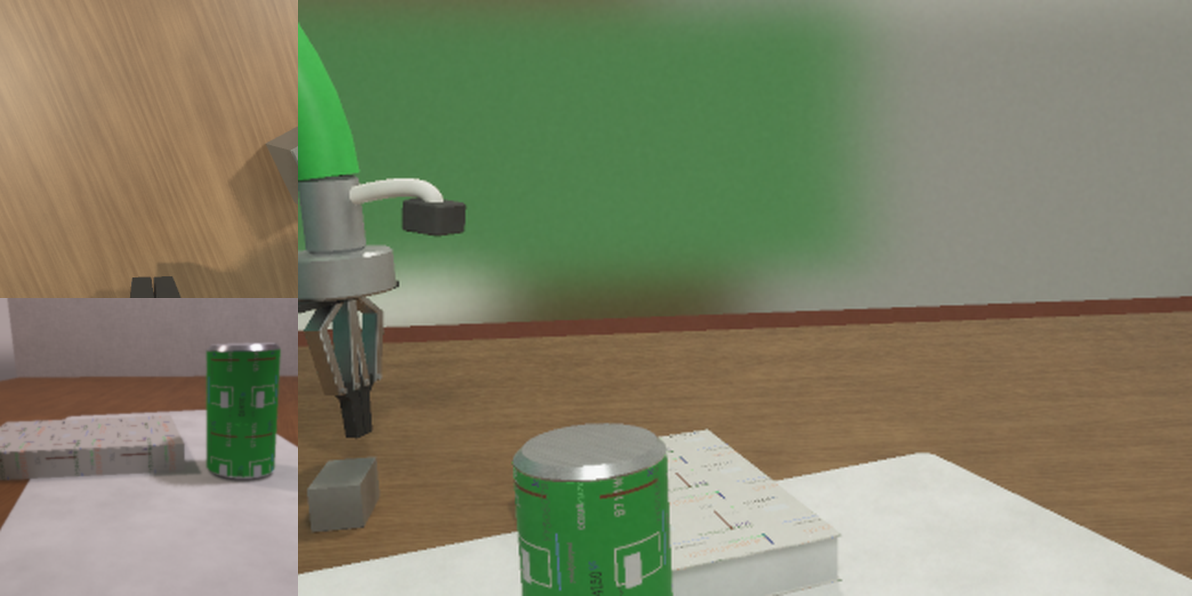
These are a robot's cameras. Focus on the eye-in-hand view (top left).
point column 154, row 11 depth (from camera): 18.0 cm
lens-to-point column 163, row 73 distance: 18.4 cm
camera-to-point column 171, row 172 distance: 18.9 cm
